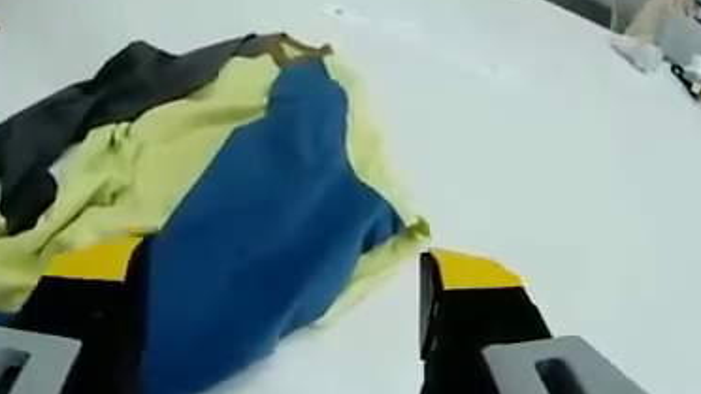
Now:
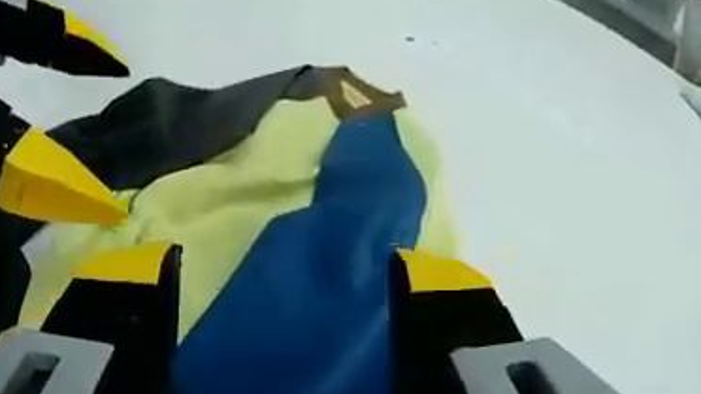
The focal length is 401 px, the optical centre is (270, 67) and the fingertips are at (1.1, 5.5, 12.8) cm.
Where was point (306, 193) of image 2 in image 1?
[259, 116]
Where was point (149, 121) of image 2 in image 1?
[136, 70]
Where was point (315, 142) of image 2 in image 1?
[263, 82]
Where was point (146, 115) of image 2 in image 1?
[133, 68]
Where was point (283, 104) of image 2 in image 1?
[236, 60]
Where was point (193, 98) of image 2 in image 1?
[166, 58]
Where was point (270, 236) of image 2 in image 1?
[233, 141]
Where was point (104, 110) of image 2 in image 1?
[98, 71]
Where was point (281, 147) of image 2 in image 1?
[238, 87]
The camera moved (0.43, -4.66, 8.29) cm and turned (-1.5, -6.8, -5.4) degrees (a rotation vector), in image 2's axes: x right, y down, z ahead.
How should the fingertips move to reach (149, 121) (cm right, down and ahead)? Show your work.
Same point in image 1: (136, 70)
Lens distortion: small
With the camera's turn undone = (136, 70) rotated by (1.5, 6.8, 5.4) degrees = (188, 50)
Shift in y = 50 - 121 = -71 px
Pixels from centre = 50 - 67 = -17 px
Depth = (focal length * move down - pixels from centre * move ahead) / shift = (401 * (-4.66) - (-17) * 8.29) / (-71) = (-1868.66 - (-140.93)) / (-71) = -1727.73 / (-71) = 24.3 cm
Right of the camera ~ -7.6 cm
Down from the camera ~ 3.4 cm
Offset = (right, down, depth) - fingertips = (-7.6, 3.4, 24.3) - (1.1, 5.5, 12.8) = (-8.7, -2.1, 11.5) cm
Between the fingers? no
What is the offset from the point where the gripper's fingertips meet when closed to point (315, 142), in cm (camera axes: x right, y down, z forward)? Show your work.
Same point in image 1: (263, 82)
Lens distortion: small
With the camera's turn undone = (263, 82) rotated by (1.5, 6.8, 5.4) degrees = (310, 73)
Shift in y = 73 - 142 = -69 px
Pixels from centre = 73 - 67 = 6 px
Depth = (focal length * move down - pixels from centre * move ahead) / shift = (401 * (-4.66) - 6 * 8.29) / (-69) = (-1868.66 - 49.74) / (-69) = -1918.4 / (-69) = 27.8 cm
Right of the camera = (x - centre x) * depth / focal length = (315 - 270) * 27.8 / 401 = 3.1 cm
Down from the camera = (y - centre y) * depth / focal length = (142 - 67) * 27.8 / 401 = 5.2 cm
Offset = (right, down, depth) - fingertips = (3.1, 5.2, 27.8) - (1.1, 5.5, 12.8) = (2.0, -0.3, 15.0) cm
Between the fingers? no
